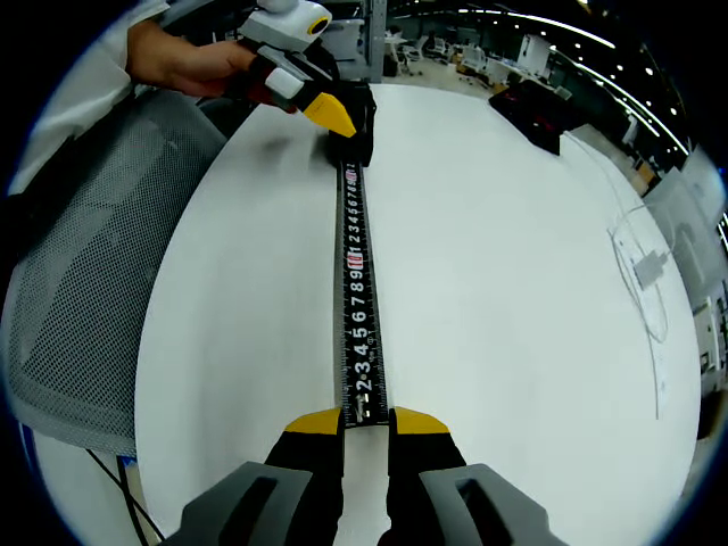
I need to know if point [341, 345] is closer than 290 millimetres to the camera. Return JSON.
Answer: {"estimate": true}
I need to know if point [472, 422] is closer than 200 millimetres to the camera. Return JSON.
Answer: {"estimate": true}
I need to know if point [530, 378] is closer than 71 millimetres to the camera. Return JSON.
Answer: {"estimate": false}
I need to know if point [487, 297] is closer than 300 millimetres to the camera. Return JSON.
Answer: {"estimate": true}
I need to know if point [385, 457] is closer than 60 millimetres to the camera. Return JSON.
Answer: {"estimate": false}
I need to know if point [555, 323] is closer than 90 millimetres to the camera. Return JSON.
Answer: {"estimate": false}
